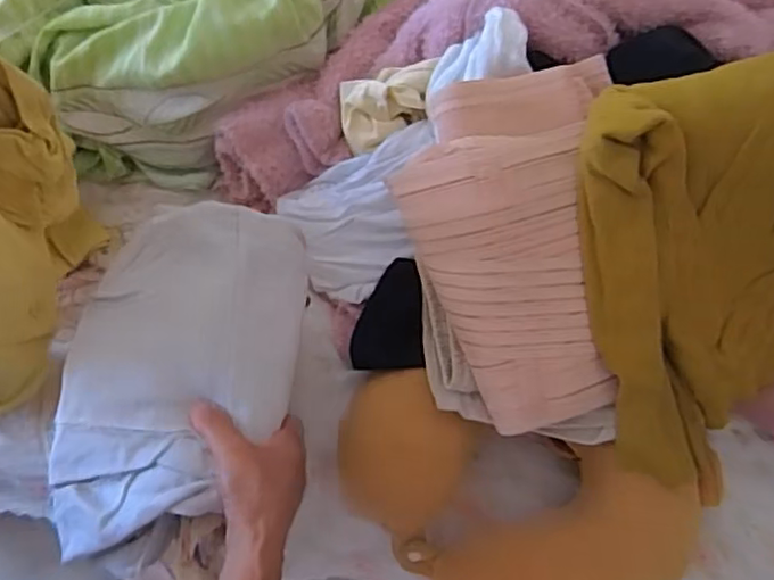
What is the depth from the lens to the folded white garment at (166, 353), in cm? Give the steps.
Opposite edges: (200, 203), (141, 552)
Actual size parallel to the image plane ≈ 26.5 cm
Size in pixels = √((200 - 141)² + (552 - 203)²) = 354 px
Focal length ≈ 710 px
Depth = focal length × actual size / size in pixels = 710 × 26.5 / 354 = 53.1 cm
